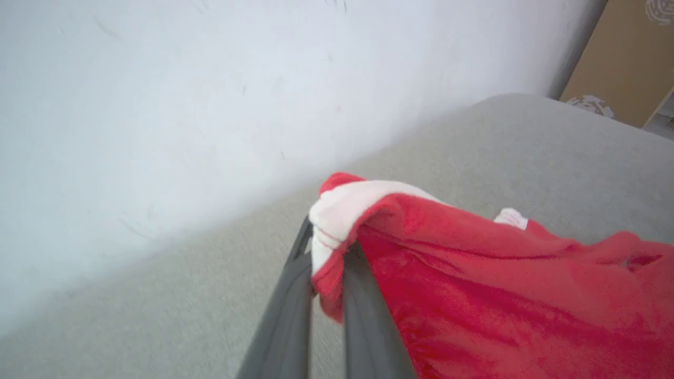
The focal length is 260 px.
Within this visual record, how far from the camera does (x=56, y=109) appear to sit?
0.25 metres

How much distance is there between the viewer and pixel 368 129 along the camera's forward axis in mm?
528

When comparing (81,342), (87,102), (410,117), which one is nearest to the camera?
(81,342)

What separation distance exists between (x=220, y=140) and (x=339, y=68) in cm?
21.9

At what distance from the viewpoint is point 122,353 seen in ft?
0.69

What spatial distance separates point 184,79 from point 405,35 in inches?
13.84

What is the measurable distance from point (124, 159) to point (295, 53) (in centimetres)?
27.6

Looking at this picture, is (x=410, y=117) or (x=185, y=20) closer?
(x=185, y=20)

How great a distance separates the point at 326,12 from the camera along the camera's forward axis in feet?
1.16

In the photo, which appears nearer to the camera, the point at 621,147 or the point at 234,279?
the point at 234,279

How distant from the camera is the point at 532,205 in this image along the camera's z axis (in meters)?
0.27

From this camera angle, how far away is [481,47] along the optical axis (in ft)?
1.78

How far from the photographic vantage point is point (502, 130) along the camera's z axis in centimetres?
38.2

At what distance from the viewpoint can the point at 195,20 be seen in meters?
0.29

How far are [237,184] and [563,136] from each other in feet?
1.67

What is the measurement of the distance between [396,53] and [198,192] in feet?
1.35

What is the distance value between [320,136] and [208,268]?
0.29 m

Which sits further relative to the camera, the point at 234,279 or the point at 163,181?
the point at 163,181

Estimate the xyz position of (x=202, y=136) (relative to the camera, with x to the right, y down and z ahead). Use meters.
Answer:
(-0.193, -0.068, 0.377)

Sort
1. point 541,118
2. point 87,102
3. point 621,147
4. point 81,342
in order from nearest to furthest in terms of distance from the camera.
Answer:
point 81,342
point 87,102
point 621,147
point 541,118

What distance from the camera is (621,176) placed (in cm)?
29.1

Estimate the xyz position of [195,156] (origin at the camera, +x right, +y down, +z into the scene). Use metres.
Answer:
(-0.210, -0.040, 0.390)

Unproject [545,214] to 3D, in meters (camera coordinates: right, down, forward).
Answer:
(0.221, 0.033, 0.265)
